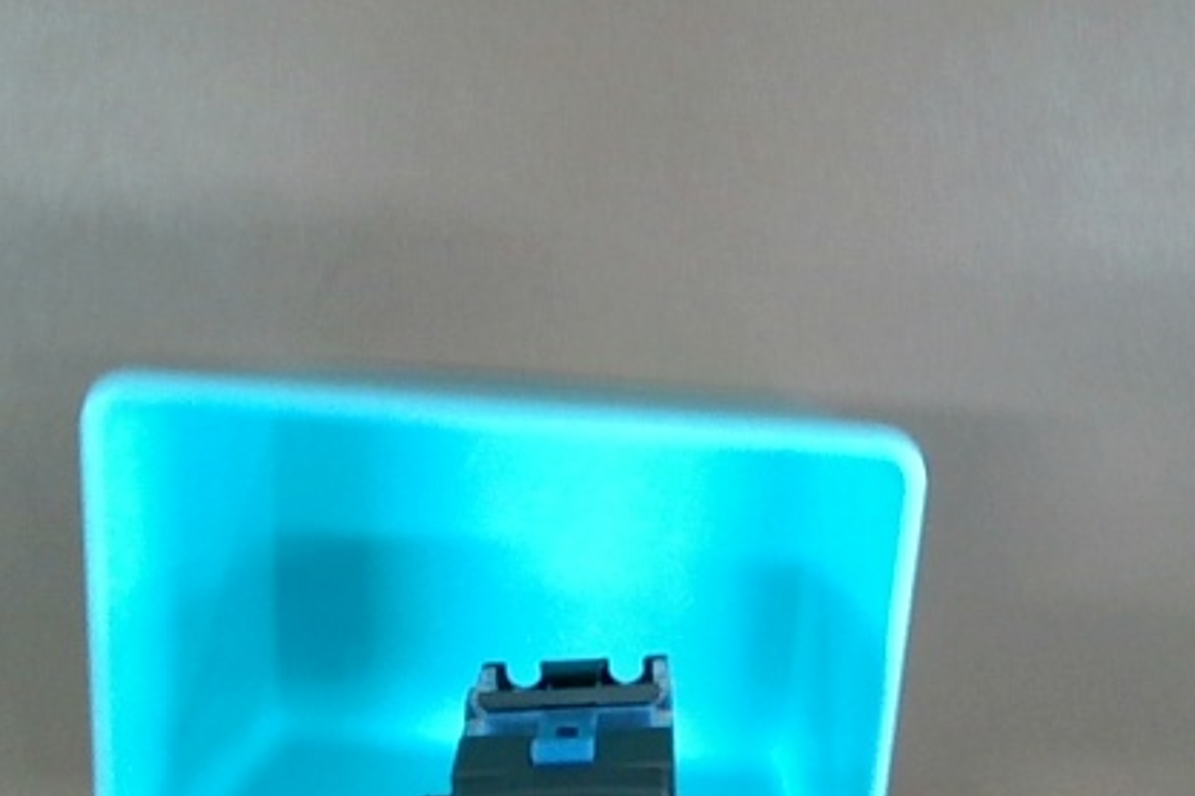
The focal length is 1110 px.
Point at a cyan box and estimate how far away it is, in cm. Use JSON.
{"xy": [313, 551], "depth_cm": 26.0}
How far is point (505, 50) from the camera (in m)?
0.24
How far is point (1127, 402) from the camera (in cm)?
25.3
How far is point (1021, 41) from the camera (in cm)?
23.7
